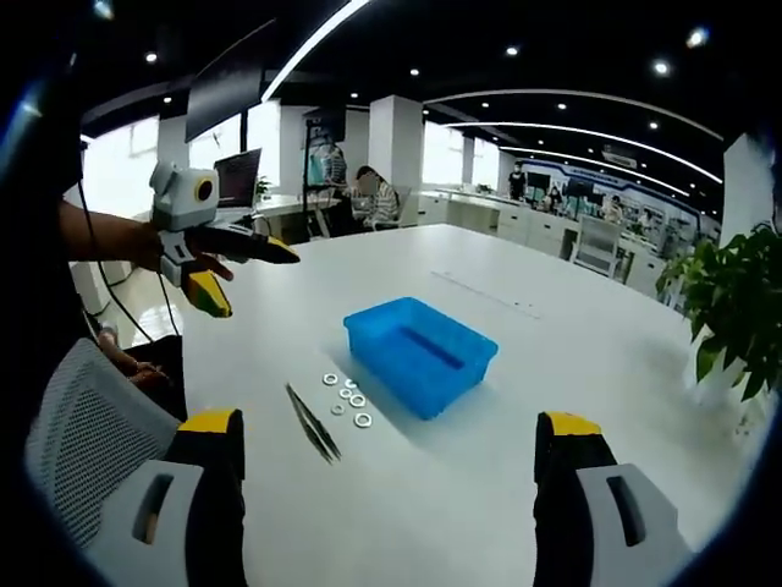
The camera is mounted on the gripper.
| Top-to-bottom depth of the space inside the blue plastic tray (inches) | 2.0 |
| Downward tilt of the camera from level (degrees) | 26 |
